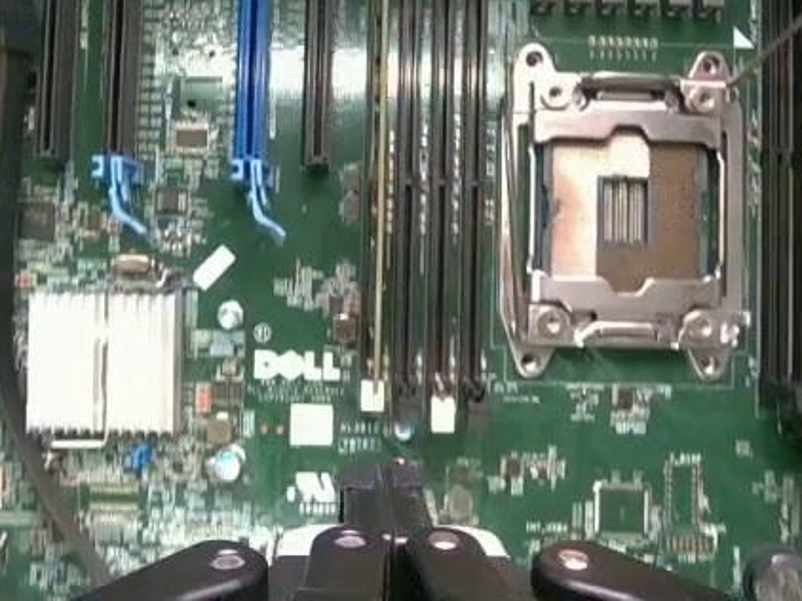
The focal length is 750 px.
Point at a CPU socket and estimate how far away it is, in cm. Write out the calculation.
Location: (620, 164)
Edge pixels: (624, 73), (624, 347)
Apparent span = 347 - 73 = 274 px
Real span ~ 8.4 cm
Depth = focal length * real span / apparent span = 750 * 8.4 / 274 = 23.0 cm
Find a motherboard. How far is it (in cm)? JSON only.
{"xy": [401, 174], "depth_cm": 23.0}
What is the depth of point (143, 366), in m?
0.222
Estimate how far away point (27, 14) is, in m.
0.218
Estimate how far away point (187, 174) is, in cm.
23.3
